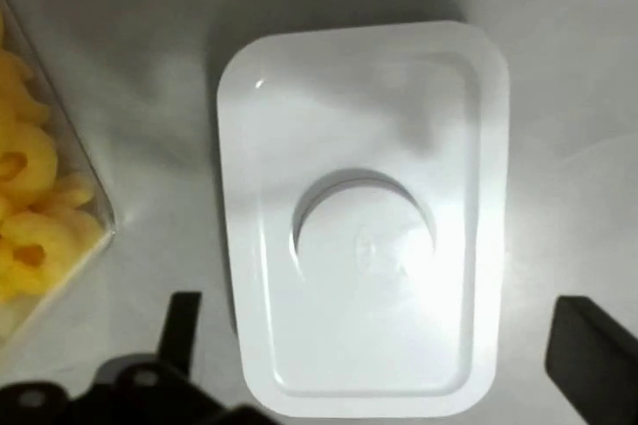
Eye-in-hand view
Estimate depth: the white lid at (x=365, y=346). 11.9 inches
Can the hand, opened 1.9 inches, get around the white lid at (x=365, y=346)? no
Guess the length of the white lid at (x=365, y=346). 7.1 inches
